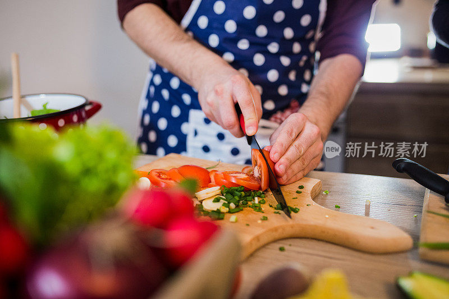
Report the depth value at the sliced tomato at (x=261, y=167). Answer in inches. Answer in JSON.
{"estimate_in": 28.4}
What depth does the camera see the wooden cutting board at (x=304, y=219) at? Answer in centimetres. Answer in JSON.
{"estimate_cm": 63.6}
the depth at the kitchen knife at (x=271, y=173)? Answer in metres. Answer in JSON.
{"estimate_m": 0.713}
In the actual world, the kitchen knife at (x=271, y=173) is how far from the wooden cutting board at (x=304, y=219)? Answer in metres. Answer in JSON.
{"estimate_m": 0.102}
